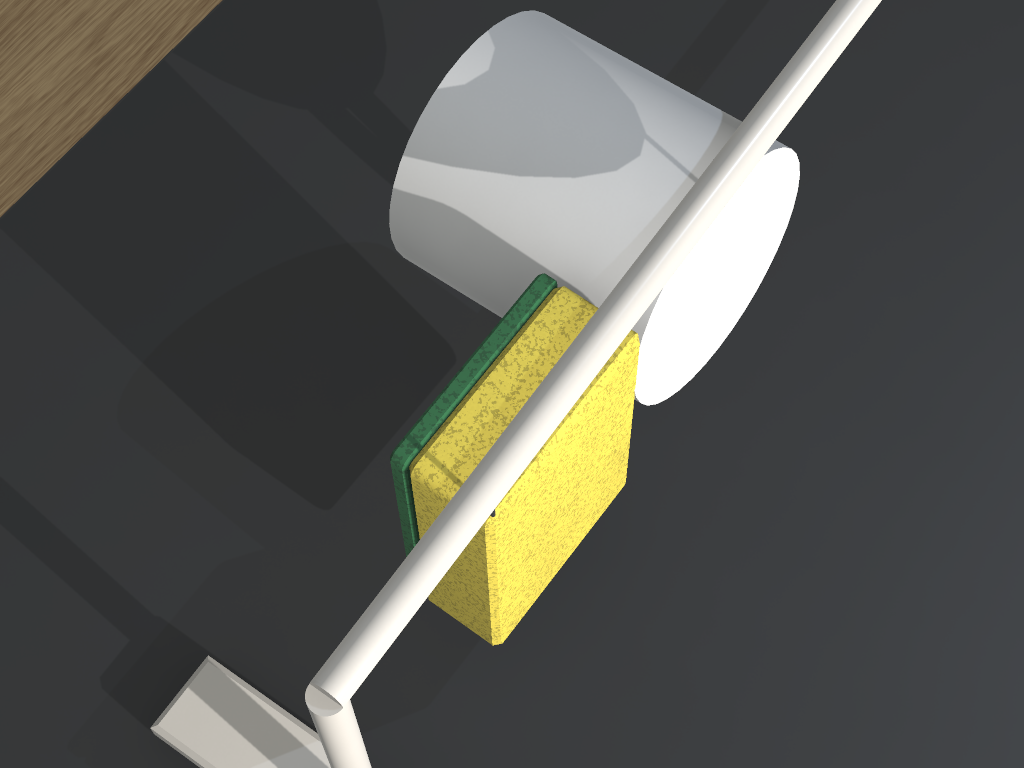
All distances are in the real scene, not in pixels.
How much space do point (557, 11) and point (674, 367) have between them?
217mm

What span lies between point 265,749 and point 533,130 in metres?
0.220

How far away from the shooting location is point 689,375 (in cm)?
65.7

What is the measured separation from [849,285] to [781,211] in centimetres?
11.4

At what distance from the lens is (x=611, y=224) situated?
0.596 meters

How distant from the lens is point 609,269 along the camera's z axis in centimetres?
59.7

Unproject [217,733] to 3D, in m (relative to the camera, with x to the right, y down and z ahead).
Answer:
(-0.095, 0.113, 0.676)

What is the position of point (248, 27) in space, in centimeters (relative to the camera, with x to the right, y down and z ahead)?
(-10.1, -13.7, 80.3)

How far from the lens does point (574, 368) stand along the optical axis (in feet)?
1.807

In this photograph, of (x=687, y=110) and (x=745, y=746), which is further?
(x=745, y=746)

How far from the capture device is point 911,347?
0.742 metres

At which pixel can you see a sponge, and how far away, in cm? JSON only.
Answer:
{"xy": [548, 482], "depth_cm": 59.1}

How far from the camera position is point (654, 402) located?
64.1 centimetres

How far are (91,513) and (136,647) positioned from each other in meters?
0.052

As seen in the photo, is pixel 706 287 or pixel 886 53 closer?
pixel 706 287

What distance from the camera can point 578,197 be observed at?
1.968ft

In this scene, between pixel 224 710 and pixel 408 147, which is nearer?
pixel 408 147

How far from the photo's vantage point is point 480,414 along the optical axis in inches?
22.72
